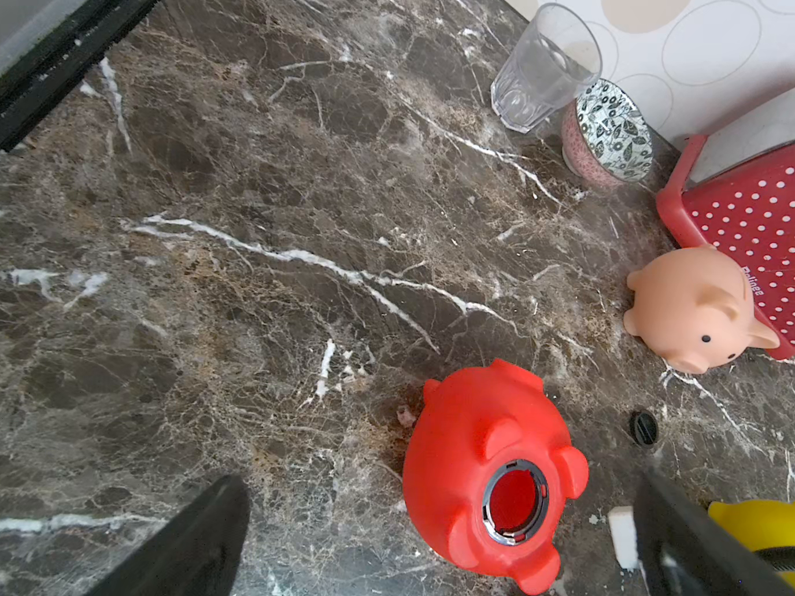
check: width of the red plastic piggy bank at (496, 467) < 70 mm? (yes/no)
No.

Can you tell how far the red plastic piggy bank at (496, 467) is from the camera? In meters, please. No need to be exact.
About 0.22 m from the camera.

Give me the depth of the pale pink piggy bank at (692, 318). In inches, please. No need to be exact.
Roughly 14 in from the viewpoint.

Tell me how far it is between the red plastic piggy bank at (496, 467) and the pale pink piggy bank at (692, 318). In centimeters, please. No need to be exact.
26 cm

